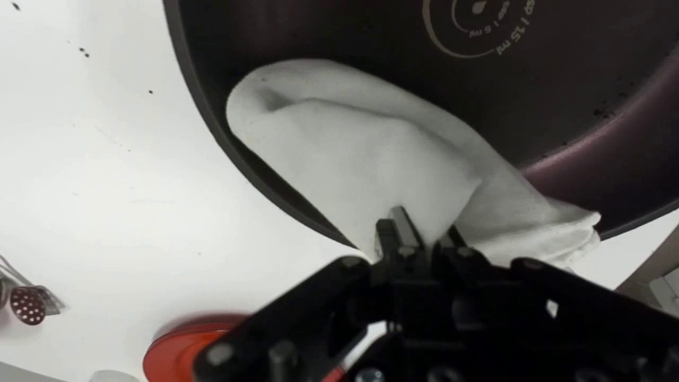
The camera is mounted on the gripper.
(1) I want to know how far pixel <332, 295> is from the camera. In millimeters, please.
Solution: 106 mm.
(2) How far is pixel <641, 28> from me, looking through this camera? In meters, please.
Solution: 0.220 m.
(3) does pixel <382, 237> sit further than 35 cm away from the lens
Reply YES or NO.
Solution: NO.
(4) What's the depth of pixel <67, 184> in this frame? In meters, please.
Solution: 0.328 m.
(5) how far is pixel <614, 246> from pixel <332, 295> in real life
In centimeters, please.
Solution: 35.8 cm.
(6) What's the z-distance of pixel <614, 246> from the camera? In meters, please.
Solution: 0.357 m.
